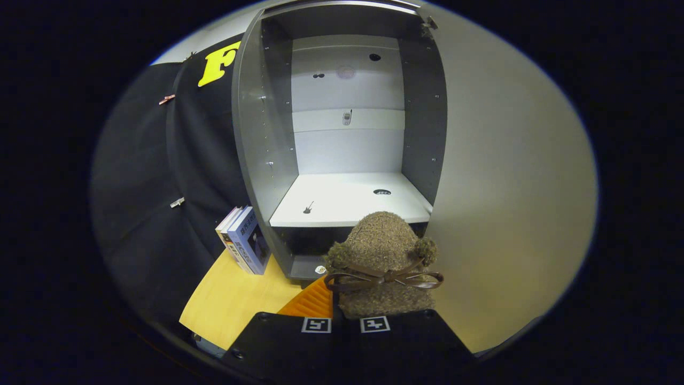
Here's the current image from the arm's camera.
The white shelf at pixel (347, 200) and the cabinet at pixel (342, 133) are 26 cm apart.
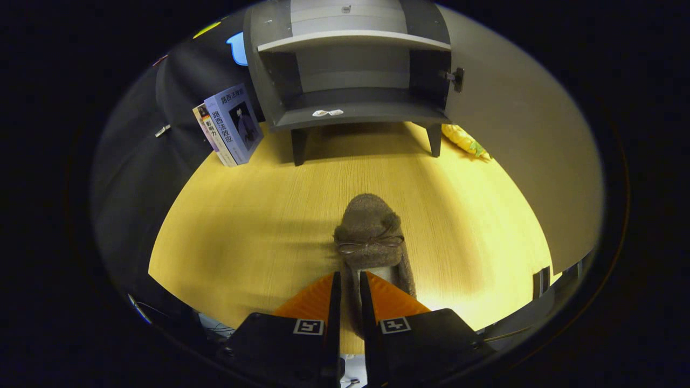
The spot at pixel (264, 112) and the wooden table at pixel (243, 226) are 11 cm apart.
